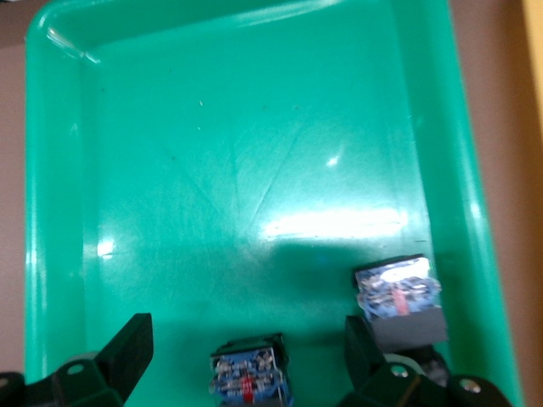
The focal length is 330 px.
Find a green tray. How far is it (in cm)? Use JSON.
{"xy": [232, 153], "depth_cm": 20.3}
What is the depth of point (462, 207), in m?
0.158
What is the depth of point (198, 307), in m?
0.195
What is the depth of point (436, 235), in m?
0.174
